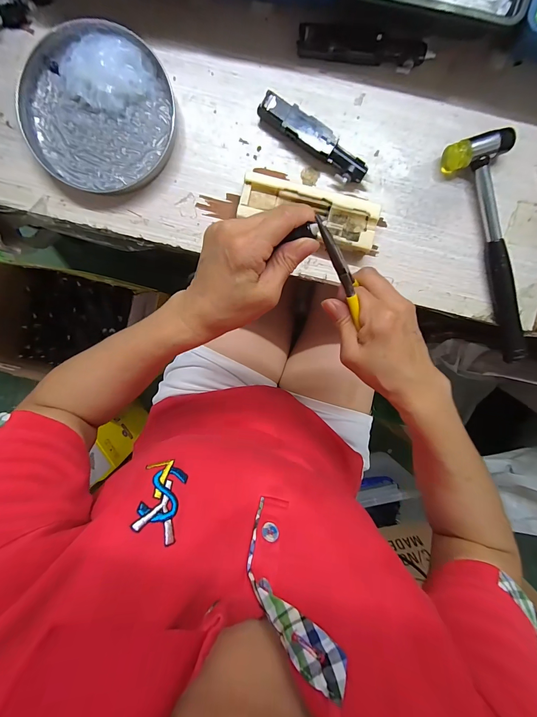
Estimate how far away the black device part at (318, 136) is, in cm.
30.0
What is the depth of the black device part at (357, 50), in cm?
28.4
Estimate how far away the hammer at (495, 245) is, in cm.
31.8
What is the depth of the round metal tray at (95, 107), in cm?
29.4
